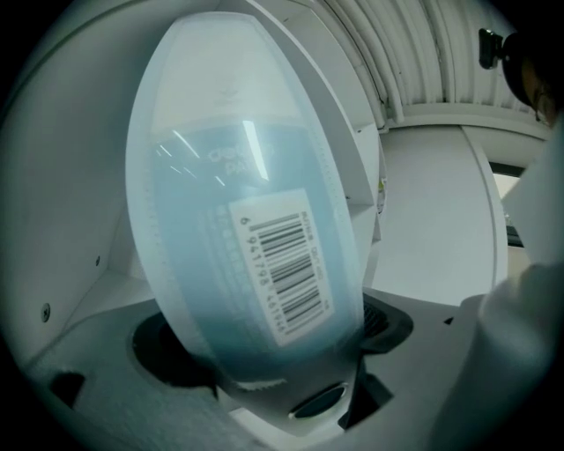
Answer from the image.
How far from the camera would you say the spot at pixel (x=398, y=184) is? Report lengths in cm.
Around 80.1 centimeters.

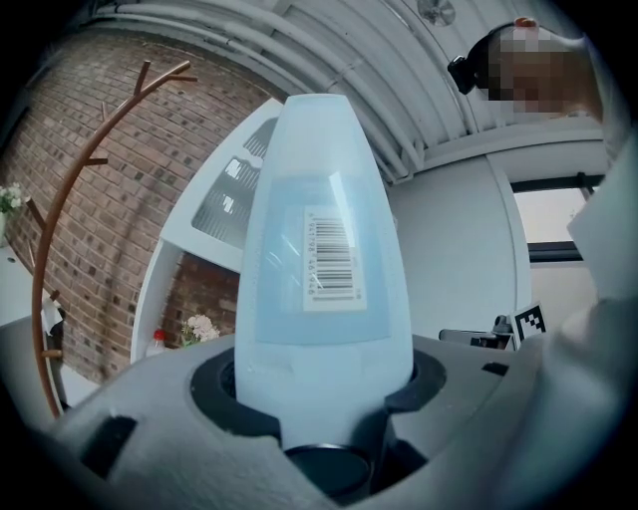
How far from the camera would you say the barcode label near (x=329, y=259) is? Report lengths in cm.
Around 6.8 centimeters.

